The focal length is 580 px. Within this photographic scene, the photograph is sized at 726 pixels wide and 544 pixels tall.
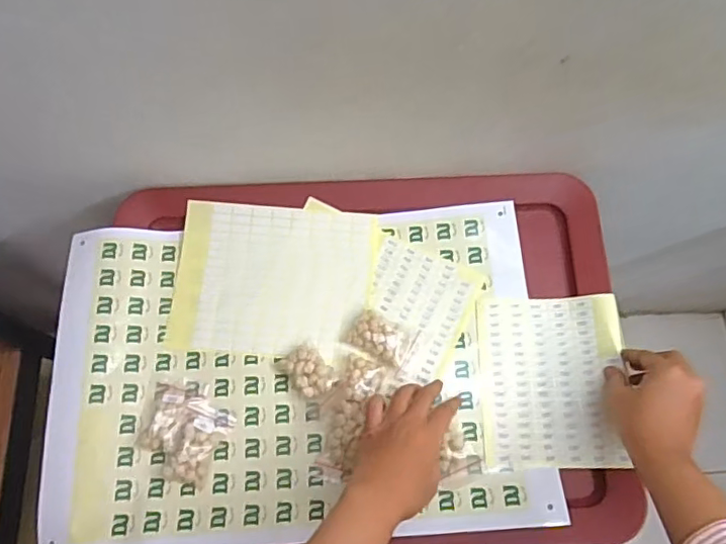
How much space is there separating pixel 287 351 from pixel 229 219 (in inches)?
6.32

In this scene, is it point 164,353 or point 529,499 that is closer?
point 529,499

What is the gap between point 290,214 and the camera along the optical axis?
0.633m

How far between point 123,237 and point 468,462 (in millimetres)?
428

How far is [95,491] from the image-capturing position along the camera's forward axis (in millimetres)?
543

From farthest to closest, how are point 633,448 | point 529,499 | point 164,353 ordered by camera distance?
point 164,353 → point 529,499 → point 633,448

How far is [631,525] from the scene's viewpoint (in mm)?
519

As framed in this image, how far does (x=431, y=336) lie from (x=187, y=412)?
0.826 feet

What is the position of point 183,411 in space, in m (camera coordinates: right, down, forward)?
(-0.174, 0.135, 0.561)

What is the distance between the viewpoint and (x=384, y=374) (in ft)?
1.865

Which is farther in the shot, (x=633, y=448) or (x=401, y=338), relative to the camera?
(x=401, y=338)

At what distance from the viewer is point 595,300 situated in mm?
583

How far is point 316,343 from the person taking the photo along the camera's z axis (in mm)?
593

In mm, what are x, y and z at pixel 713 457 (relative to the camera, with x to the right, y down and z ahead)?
(762, 403, 1258)

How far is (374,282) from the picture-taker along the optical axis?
61.2 centimetres

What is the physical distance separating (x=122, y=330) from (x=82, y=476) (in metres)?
0.144

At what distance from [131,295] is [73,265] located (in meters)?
0.073

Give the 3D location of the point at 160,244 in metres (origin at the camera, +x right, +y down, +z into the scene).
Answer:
(-0.223, -0.031, 0.636)

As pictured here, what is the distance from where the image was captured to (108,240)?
0.621m

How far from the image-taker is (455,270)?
615 mm

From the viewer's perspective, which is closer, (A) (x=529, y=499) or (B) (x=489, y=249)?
(A) (x=529, y=499)

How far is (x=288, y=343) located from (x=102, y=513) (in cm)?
23.1

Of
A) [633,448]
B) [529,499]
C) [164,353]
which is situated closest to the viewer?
[633,448]
